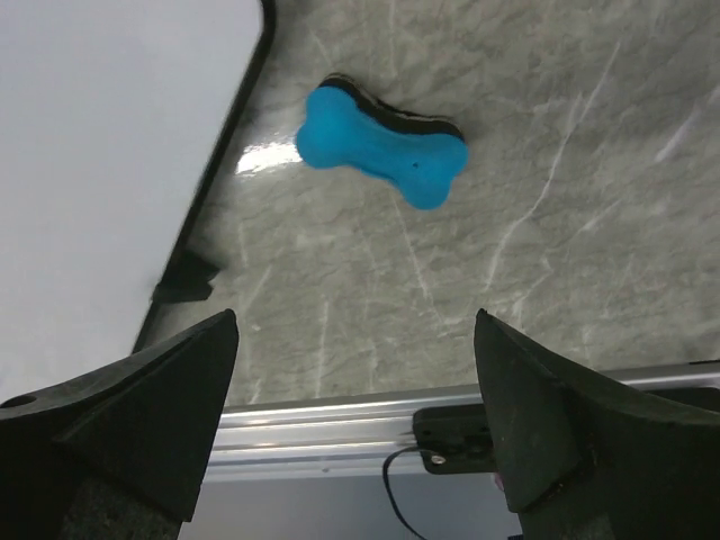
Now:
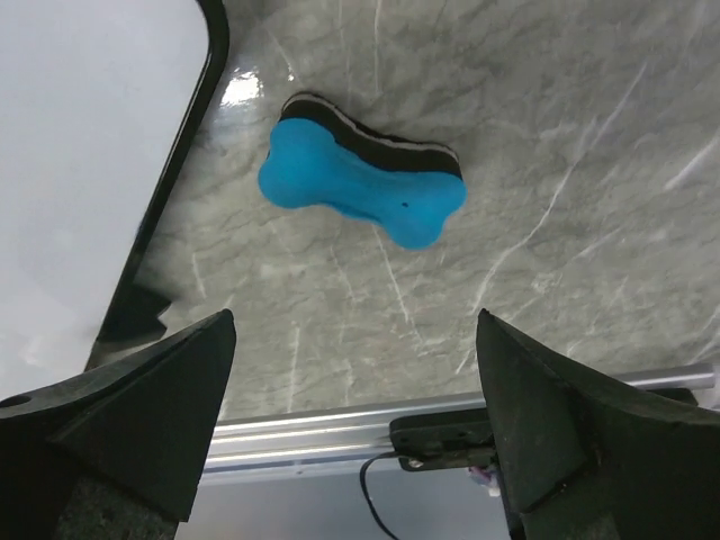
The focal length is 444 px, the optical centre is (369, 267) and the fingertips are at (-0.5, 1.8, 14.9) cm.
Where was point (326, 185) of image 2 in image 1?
[350, 146]
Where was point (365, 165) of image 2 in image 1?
[381, 128]
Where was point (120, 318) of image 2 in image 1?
[174, 282]
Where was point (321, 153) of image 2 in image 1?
[346, 118]
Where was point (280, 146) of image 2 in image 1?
[313, 112]
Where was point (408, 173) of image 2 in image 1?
[416, 135]
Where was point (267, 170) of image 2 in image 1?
[302, 133]
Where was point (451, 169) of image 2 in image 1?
[454, 132]
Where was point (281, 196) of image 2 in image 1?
[314, 156]
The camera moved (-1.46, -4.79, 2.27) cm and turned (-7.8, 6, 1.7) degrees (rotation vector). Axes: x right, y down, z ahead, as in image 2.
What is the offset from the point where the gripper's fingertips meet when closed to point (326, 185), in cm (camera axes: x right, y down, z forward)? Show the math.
Match in image 1: (350, 146)
Lens distortion: small
Without the rotation = (350, 146) rotated by (7.8, -6, -1.7) degrees = (296, 78)
Parallax in y = 78 - 185 = -107 px
Pixels from centre = 78 - 267 = -189 px
Depth = (focal length · move down - pixels from centre · move ahead) / parallax = (444 · (-4.79) - (-189) · 2.27) / (-107) = (-2126.76 - (-429.03)) / (-107) = -1697.73 / (-107) = 15.9 cm
Right of the camera = (x - centre x) · depth / focal length = (326 - 369) · 15.9 / 444 = -1.5 cm
Down from the camera = (y - centre y) · depth / focal length = (185 - 267) · 15.9 / 444 = -2.9 cm
From the fingertips = (right, down, depth) - fingertips = (-1.5, -2.9, 15.9) - (-0.5, 1.8, 14.9) = (-1.0, -4.7, 1.0) cm
Between the fingers? no
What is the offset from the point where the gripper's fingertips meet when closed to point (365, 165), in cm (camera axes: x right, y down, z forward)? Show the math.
Match in image 1: (381, 128)
Lens distortion: small
Without the rotation = (381, 128) rotated by (7.8, -6, -1.7) degrees = (328, 58)
Parallax in y = 58 - 165 = -107 px
Pixels from centre = 58 - 267 = -209 px
Depth = (focal length · move down - pixels from centre · move ahead) / parallax = (444 · (-4.79) - (-209) · 2.27) / (-107) = (-2126.76 - (-474.43)) / (-107) = -1652.33 / (-107) = 15.4 cm
Right of the camera = (x - centre x) · depth / focal length = (365 - 369) · 15.4 / 444 = -0.1 cm
Down from the camera = (y - centre y) · depth / focal length = (165 - 267) · 15.4 / 444 = -3.5 cm
From the fingertips = (right, down, depth) - fingertips = (-0.1, -3.5, 15.4) - (-0.5, 1.8, 14.9) = (0.4, -5.3, 0.5) cm
Between the fingers? no
